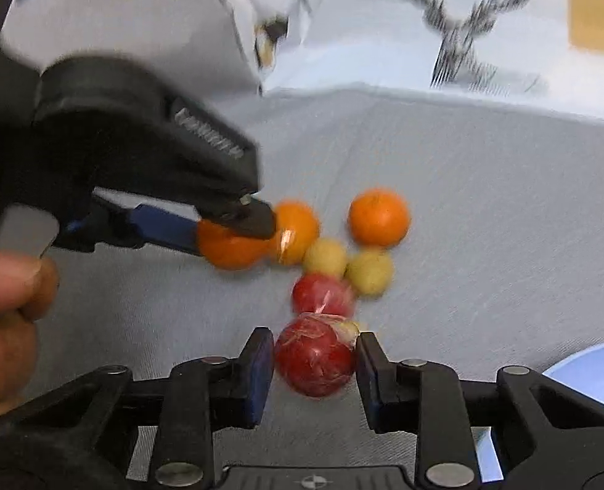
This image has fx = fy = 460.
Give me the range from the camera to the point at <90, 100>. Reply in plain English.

105 millimetres from the camera.

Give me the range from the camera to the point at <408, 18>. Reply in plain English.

464 millimetres from the camera.

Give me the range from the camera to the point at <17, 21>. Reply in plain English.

255 millimetres from the camera.

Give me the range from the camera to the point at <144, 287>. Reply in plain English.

291 millimetres from the camera.

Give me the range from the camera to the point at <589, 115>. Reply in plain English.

363 millimetres from the camera.

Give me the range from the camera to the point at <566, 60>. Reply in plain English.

405 millimetres from the camera.

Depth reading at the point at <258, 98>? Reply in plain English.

Close to 449 millimetres.

